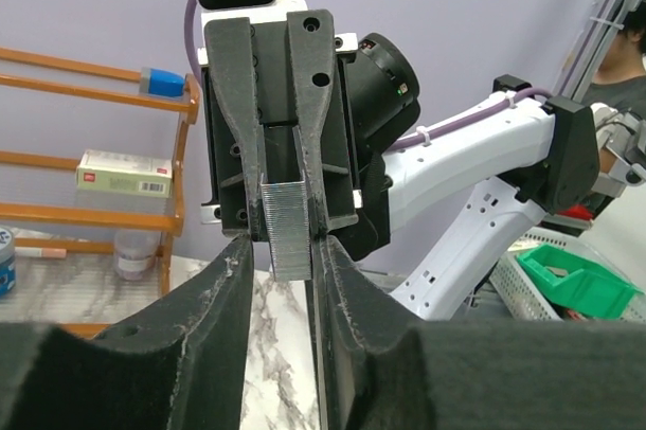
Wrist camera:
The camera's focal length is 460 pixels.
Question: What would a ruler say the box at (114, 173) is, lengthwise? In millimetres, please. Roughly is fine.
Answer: 112 mm

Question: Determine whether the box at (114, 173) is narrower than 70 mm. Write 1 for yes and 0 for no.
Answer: 1

